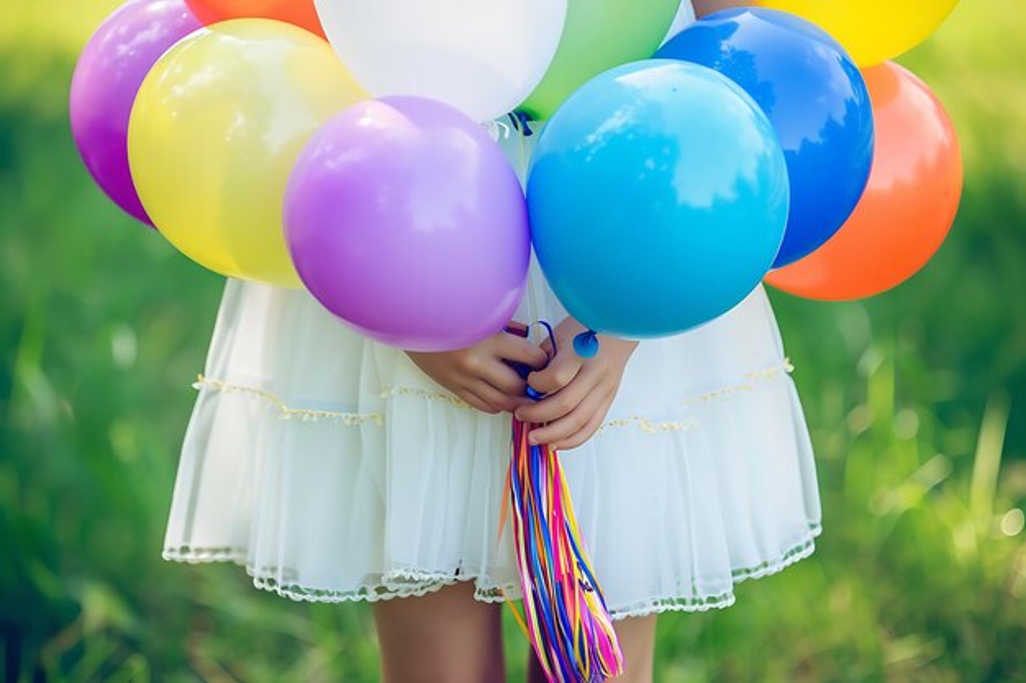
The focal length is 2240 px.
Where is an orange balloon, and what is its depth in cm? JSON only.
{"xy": [890, 199], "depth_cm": 194.3}
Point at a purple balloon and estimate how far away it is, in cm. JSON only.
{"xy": [410, 225], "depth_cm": 163.0}
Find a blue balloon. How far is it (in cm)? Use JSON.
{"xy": [656, 199], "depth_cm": 161.6}
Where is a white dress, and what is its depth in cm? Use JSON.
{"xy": [440, 464], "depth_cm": 193.1}
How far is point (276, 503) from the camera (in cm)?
201.1
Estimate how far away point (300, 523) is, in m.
1.996
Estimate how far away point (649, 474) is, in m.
1.953
